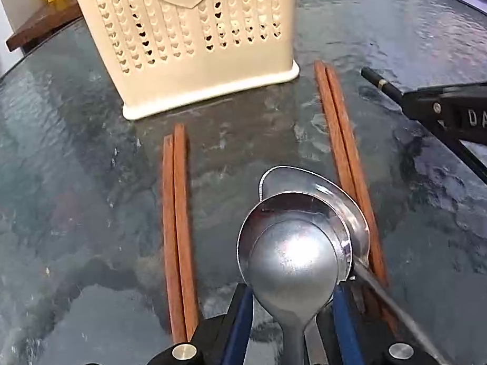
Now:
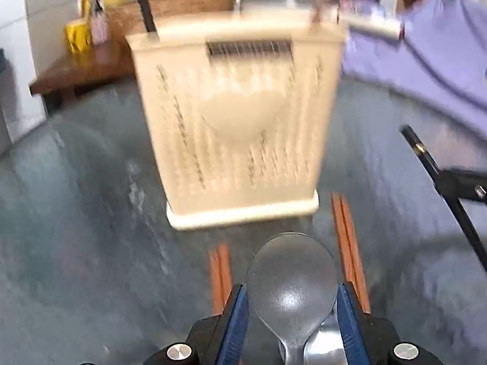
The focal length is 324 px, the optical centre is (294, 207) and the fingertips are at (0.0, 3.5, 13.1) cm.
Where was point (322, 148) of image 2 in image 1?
[292, 5]
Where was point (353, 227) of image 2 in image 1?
[342, 97]
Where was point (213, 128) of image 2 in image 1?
out of view
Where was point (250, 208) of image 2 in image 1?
[215, 87]
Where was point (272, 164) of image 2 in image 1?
[231, 28]
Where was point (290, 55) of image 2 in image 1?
out of view
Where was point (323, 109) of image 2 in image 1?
out of view
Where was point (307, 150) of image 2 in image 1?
[273, 8]
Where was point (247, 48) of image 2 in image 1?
out of view
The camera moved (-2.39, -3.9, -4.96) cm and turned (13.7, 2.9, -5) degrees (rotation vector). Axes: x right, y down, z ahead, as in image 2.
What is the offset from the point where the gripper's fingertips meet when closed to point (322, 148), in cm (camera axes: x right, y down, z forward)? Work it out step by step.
In image 1: (292, 5)
Lens distortion: too large to triangulate
Depth by eye ≈ 25.0 cm
Right of the camera = (x - centre x) * depth / focal length = (322 - 294) * 25.0 / 324 = 2.2 cm
Down from the camera = (y - centre y) * depth / focal length = (148 - 207) * 25.0 / 324 = -4.6 cm
From the fingertips = (right, down, depth) - fingertips = (2.2, -4.6, 25.0) - (0.0, 3.5, 13.1) = (2.2, -8.1, 11.9) cm
If I closed now, would that point be between the fingertips? no
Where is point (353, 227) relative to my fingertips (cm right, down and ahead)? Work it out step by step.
In image 1: (342, 97)
Lens distortion: too large to triangulate
Depth by eye ≈ 27.1 cm
Right of the camera = (x - centre x) * depth / focal length = (353 - 294) * 27.1 / 324 = 4.9 cm
Down from the camera = (y - centre y) * depth / focal length = (227 - 207) * 27.1 / 324 = 1.7 cm
From the fingertips = (right, down, depth) - fingertips = (4.9, 1.7, 27.1) - (0.0, 3.5, 13.1) = (4.9, -1.8, 14.0) cm
If I closed now, would that point be between the fingertips? no
